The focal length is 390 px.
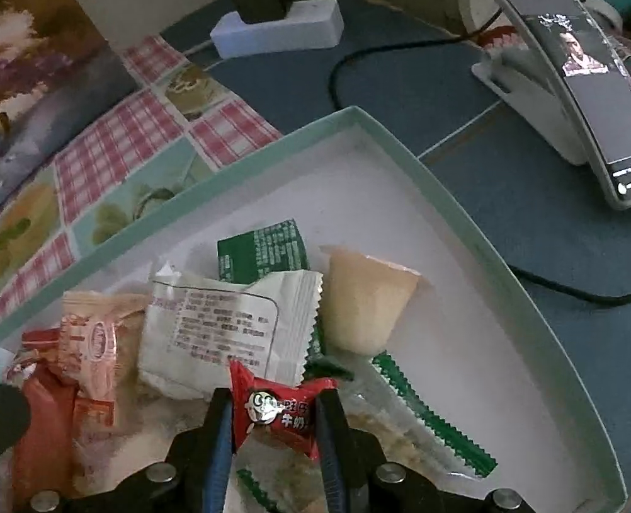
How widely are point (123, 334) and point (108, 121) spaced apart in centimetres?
26.1

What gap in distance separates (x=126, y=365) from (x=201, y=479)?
10.9 centimetres

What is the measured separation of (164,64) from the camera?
0.349 metres

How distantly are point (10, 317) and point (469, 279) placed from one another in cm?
27.1

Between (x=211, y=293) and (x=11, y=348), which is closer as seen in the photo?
(x=211, y=293)

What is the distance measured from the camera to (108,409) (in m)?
0.144

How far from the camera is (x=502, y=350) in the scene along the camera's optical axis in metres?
0.150

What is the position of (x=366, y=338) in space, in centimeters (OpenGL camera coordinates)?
(2.0, -3.1, -14.6)

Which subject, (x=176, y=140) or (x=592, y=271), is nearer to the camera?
(x=592, y=271)

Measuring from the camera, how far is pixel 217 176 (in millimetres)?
201

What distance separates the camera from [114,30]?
0.368 m

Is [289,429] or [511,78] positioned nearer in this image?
[289,429]

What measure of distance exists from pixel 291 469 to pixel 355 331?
0.059 m

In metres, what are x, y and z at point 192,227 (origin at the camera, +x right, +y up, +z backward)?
(-0.071, 0.017, -0.216)

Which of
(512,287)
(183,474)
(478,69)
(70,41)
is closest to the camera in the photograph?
(183,474)

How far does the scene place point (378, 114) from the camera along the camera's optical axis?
24.0 cm

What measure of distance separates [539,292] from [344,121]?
0.134 m

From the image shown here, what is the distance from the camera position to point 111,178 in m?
0.270

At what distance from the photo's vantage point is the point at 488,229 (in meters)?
0.184

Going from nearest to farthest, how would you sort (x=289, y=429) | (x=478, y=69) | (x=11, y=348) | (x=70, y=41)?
1. (x=289, y=429)
2. (x=11, y=348)
3. (x=478, y=69)
4. (x=70, y=41)

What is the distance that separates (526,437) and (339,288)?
0.100 meters

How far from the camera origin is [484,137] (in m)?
0.214

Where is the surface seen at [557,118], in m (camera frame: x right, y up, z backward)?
(0.156, 0.092, -0.202)
